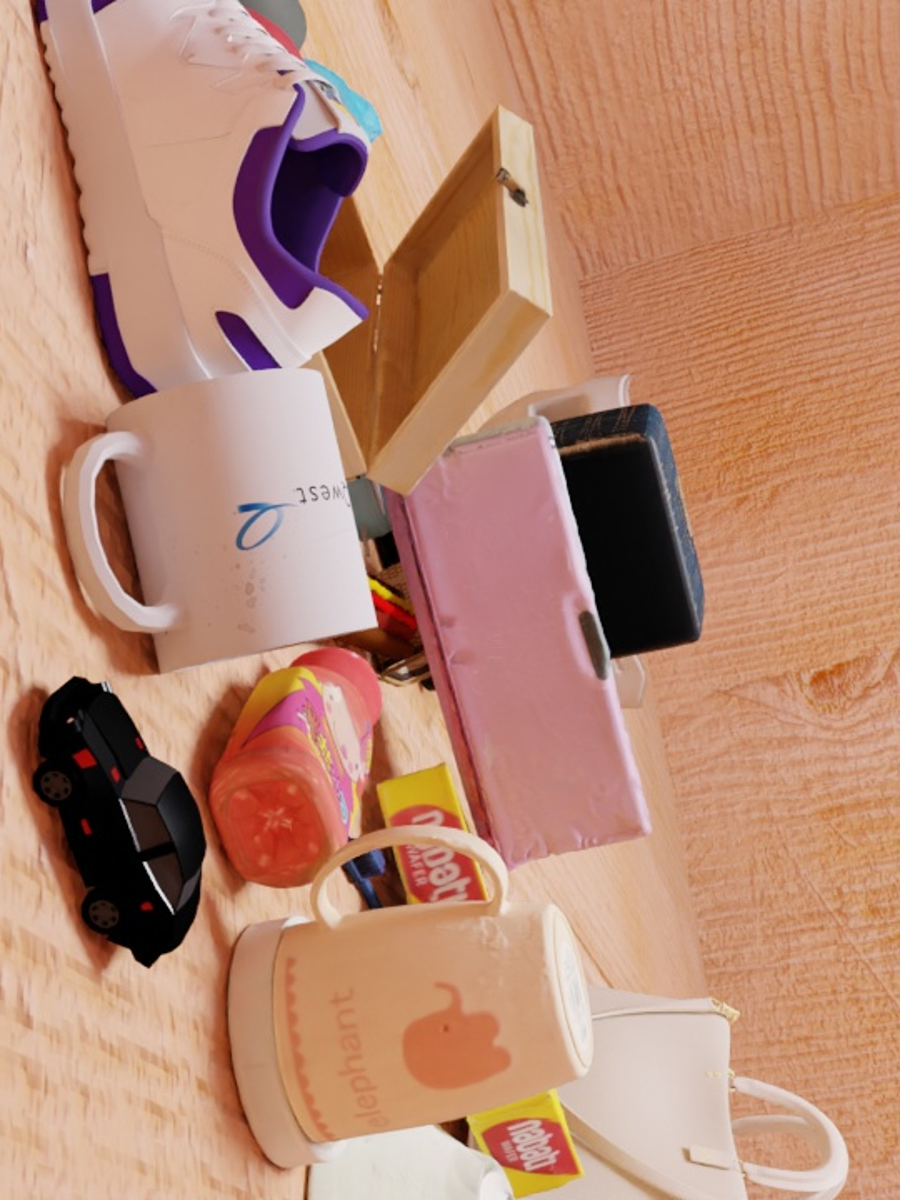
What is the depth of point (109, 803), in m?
0.459
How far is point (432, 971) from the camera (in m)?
0.527
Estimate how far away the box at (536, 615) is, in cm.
81.0
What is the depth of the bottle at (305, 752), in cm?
64.5
